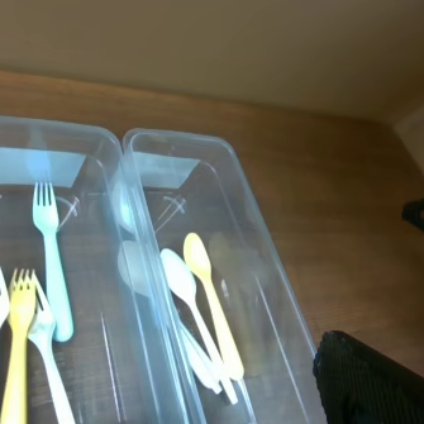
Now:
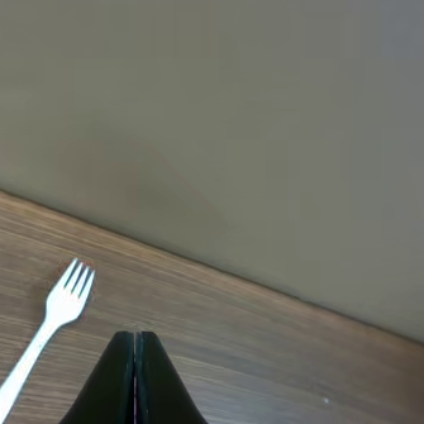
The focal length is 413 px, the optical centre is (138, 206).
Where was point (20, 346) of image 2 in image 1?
out of view
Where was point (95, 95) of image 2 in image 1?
out of view
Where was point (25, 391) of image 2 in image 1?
out of view
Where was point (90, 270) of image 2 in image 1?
out of view
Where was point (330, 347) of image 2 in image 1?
[176, 115]
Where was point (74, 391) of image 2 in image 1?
out of view
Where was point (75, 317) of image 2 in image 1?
out of view
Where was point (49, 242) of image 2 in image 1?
out of view
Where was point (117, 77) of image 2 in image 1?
out of view
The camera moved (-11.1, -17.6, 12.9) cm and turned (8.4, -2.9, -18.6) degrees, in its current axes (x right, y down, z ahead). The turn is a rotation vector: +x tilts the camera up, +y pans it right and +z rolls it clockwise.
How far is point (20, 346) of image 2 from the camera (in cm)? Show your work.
Match in image 1: out of view, so can't triangulate
Depth by eye ≈ 29.0 cm
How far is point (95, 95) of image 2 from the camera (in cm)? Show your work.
Match in image 1: out of view, so can't triangulate
Depth by eye ≈ 25.4 cm
